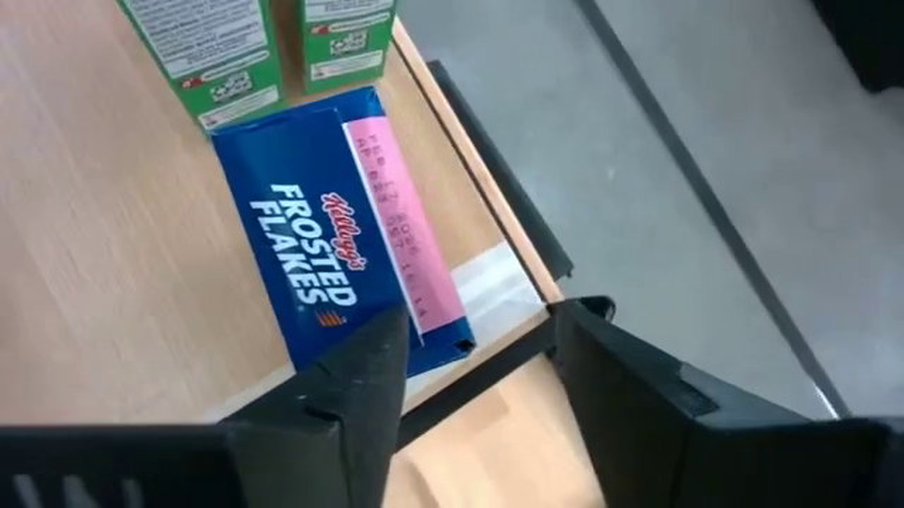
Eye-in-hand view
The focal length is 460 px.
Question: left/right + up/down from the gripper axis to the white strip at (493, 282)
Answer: Move the gripper 1.3 cm to the right and 4.7 cm down.

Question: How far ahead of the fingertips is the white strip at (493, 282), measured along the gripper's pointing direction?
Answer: The white strip at (493, 282): 12.9 cm.

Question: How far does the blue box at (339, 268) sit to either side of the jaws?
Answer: It's 3.7 cm to the left.

